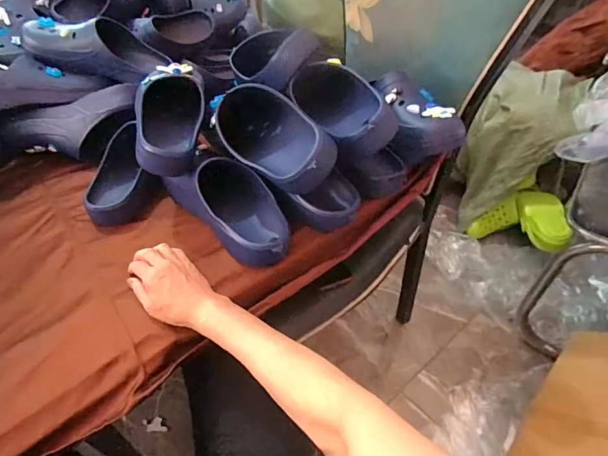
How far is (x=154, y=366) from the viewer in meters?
0.432

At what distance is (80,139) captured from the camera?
66.6 centimetres

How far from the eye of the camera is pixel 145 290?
46.1cm

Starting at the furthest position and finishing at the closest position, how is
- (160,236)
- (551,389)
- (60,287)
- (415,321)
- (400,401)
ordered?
1. (415,321)
2. (400,401)
3. (551,389)
4. (160,236)
5. (60,287)

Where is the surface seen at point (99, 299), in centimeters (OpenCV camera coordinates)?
(-25.8, 9.0, 47.1)

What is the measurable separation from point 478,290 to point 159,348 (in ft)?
3.242

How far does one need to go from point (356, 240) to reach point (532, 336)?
727mm

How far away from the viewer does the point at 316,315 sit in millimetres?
667

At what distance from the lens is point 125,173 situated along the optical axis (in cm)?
63.9

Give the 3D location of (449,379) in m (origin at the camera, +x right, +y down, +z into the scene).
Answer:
(0.363, 0.385, 1.051)

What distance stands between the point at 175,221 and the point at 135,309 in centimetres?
16.7

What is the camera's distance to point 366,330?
44.27 inches

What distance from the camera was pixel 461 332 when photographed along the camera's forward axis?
3.802ft

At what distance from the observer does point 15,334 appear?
0.437 m

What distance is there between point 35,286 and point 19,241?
11.1 cm

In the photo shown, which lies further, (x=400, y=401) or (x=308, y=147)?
(x=400, y=401)

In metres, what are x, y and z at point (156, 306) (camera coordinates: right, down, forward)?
(-0.173, 0.092, 0.444)

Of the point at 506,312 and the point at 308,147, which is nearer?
the point at 308,147

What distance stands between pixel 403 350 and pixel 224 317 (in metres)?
0.803

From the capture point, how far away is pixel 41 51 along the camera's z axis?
69.7cm

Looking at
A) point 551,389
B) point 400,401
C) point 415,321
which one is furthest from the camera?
point 415,321

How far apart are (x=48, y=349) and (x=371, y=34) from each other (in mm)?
776

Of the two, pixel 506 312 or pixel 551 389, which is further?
pixel 506 312
